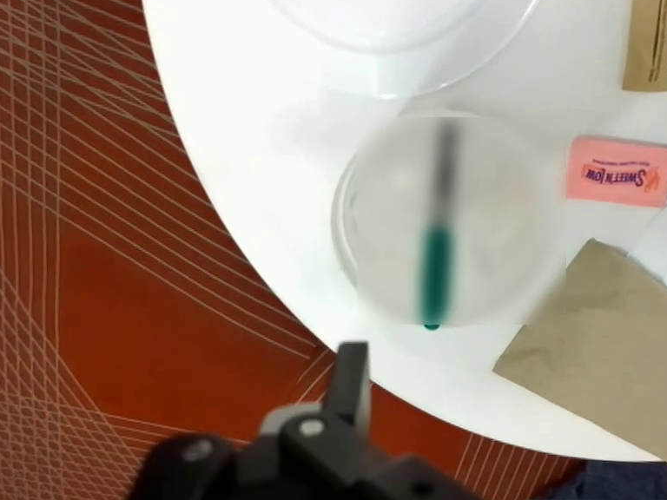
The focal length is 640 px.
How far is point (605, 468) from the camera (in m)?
0.766
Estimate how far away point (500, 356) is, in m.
0.412
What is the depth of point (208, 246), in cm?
65.6
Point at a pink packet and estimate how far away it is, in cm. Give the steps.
Position in the image: (620, 169)
Opposite edges: (619, 203), (626, 141)
Span in the image = √((626 − 619)² + (203 − 141)²) = 62 px
True span ≈ 3.5 cm
Depth = focal length × true span / span in the image = 640 × 3.5 / 62 = 36.1 cm
